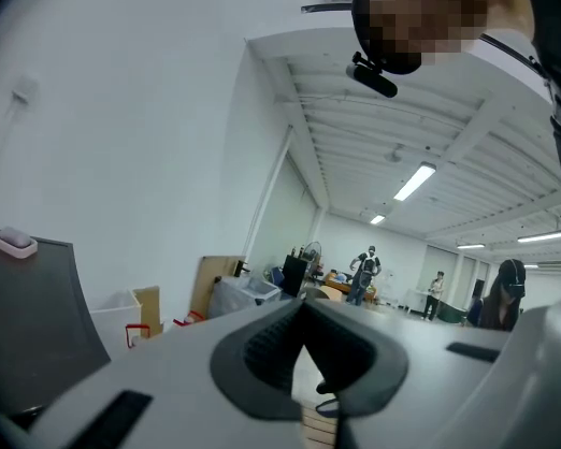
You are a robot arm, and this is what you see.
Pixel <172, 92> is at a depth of 637 mm.
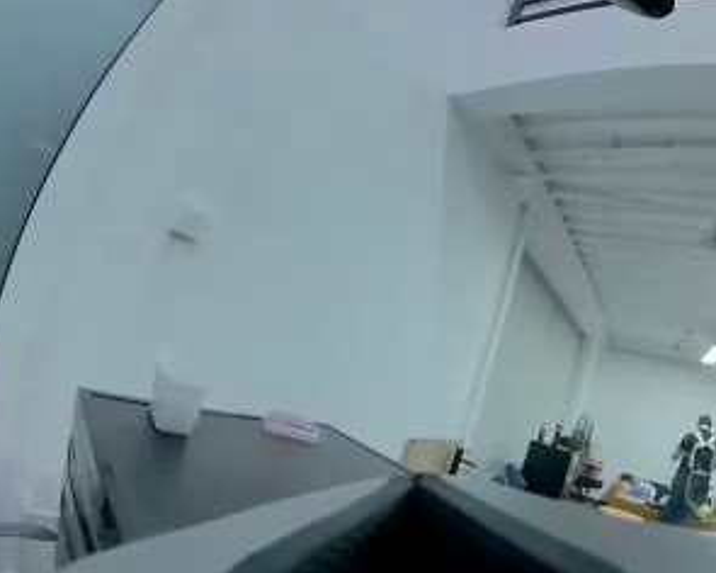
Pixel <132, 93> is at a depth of 784 mm.
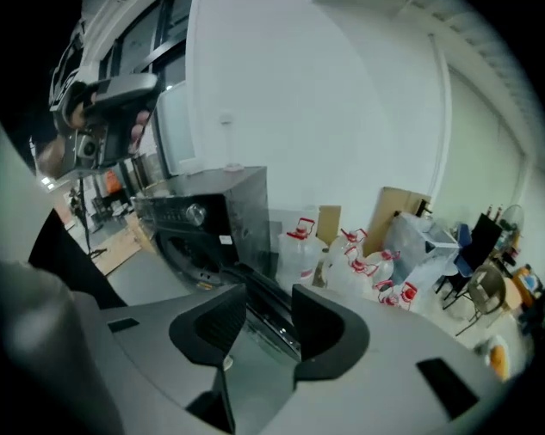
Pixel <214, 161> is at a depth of 1067 mm.
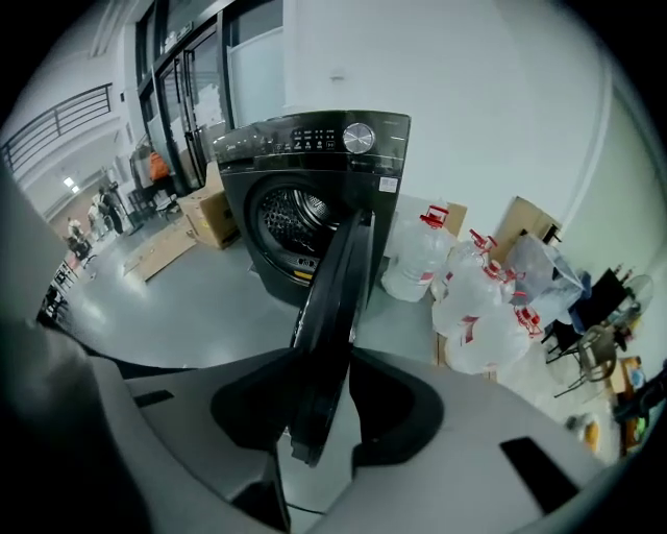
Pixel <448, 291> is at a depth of 720 mm.
